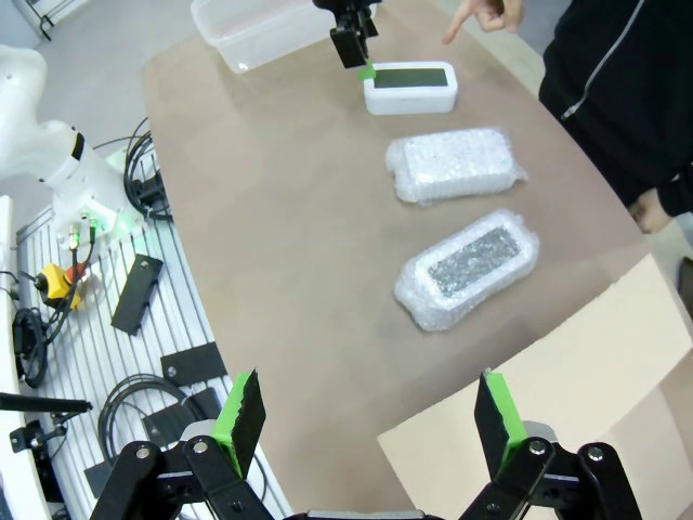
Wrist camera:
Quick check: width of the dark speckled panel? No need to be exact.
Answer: 4 centimeters wide.
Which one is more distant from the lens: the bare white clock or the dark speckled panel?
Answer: The bare white clock, it's more distant.
